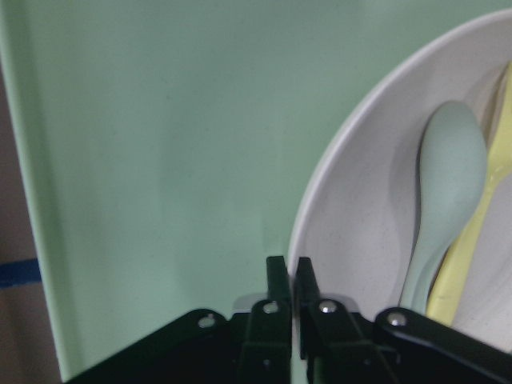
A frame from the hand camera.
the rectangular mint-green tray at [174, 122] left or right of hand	left
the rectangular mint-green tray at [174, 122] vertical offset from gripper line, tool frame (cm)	up by 6.7
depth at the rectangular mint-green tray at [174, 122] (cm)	14.6
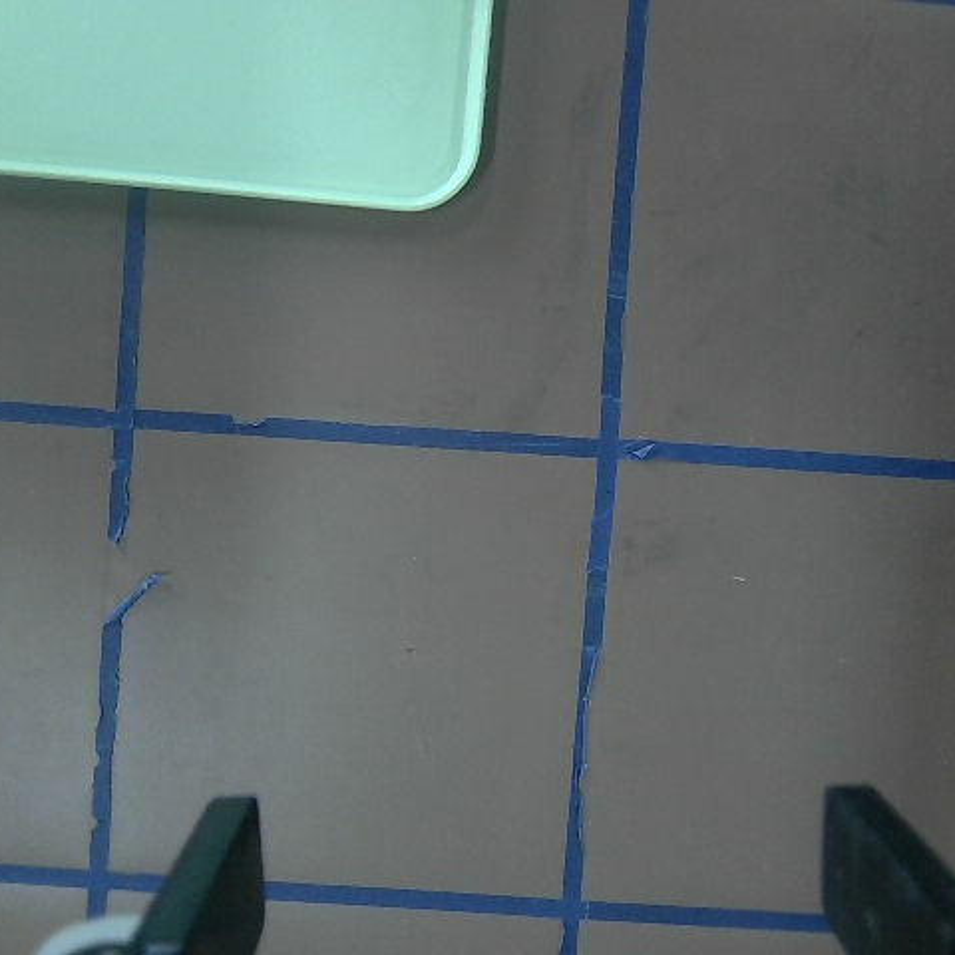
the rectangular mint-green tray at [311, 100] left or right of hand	left
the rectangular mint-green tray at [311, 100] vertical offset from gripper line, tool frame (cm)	up by 21.4
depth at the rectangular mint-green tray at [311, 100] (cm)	45.6
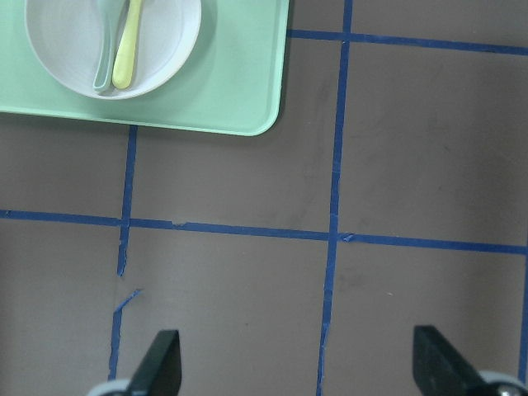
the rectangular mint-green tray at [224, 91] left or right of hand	left
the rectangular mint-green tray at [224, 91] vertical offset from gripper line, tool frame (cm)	up by 15.4
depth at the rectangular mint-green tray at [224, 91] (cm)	45.1
